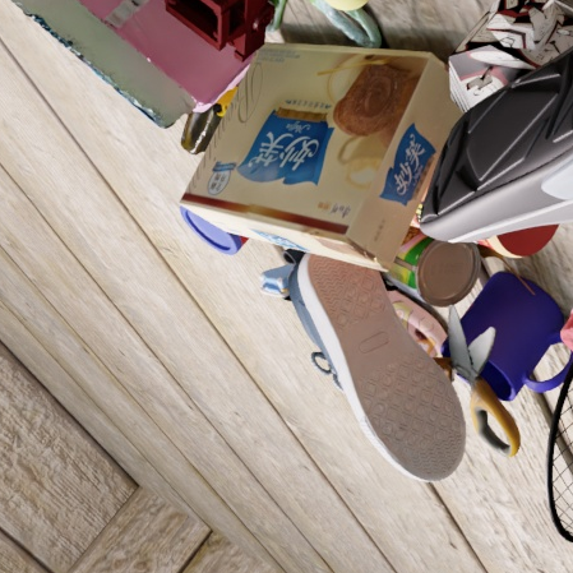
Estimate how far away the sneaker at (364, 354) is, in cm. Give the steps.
Opposite edges: (308, 254), (440, 480)
Physical size across the line of sight ≈ 22.7 cm
Size in pixels = √((440 − 308)² + (480 − 254)²) = 262 px
Focal length ≈ 1170 px
Distance = focal length × physical size / size in pixels = 1170 × 22.7 / 262 = 101.4 cm
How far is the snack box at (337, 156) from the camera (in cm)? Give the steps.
Opposite edges: (373, 49), (287, 248)
Physical size across the line of sight ≈ 16.5 cm
Size in pixels = √((373 − 287)² + (248 − 49)²) = 217 px
Distance = focal length × physical size / size in pixels = 1170 × 16.5 / 217 = 89.0 cm
